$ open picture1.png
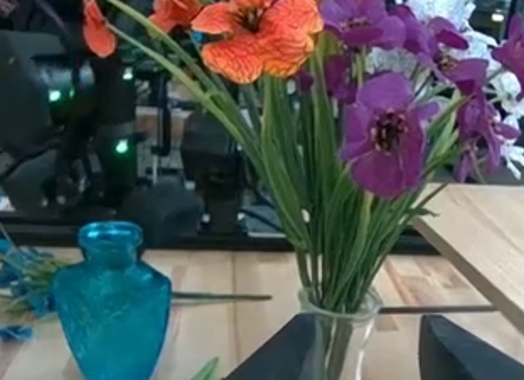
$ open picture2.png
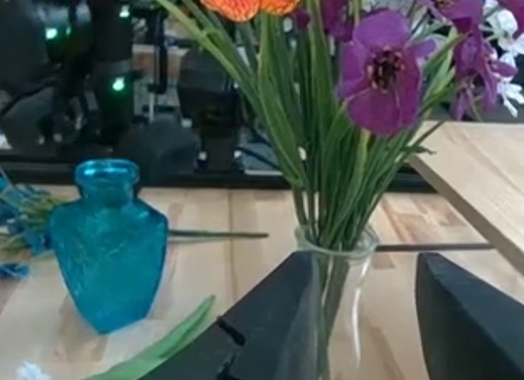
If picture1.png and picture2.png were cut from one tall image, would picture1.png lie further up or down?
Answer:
Up.
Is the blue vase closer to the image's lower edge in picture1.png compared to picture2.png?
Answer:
Yes.
